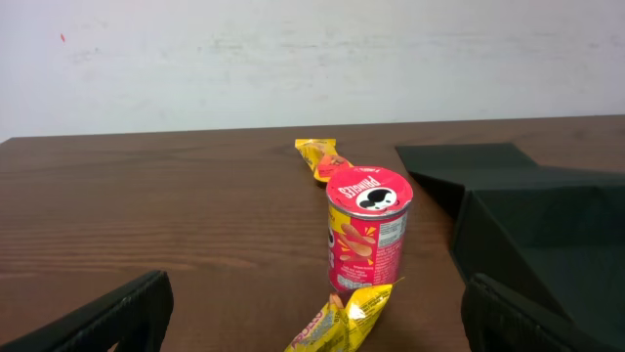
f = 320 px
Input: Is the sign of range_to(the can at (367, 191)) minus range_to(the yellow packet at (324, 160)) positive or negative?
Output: negative
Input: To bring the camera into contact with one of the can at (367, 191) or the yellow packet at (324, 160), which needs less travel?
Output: the can
